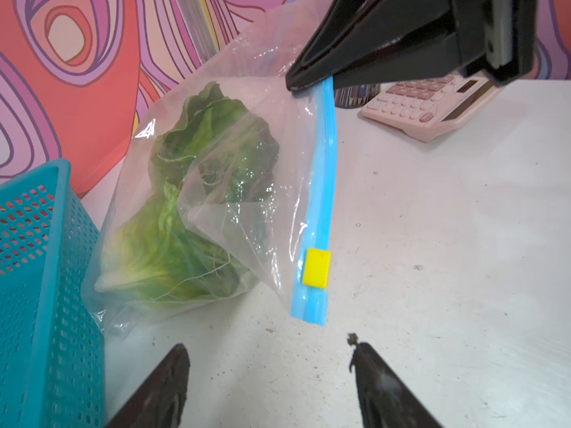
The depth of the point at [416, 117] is 0.349 meters.
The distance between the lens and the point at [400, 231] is 0.290 meters.
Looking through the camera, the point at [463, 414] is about 0.197 meters away.
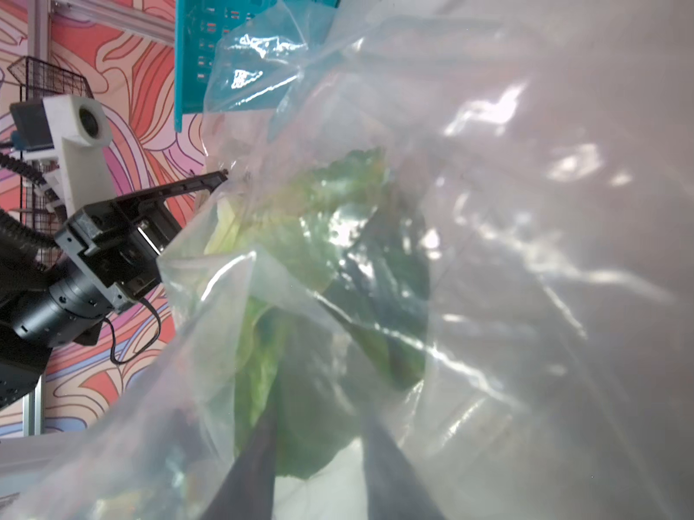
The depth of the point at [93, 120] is 0.206 meters.
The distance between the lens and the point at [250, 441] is 0.076 meters.
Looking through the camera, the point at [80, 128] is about 0.192 meters away.
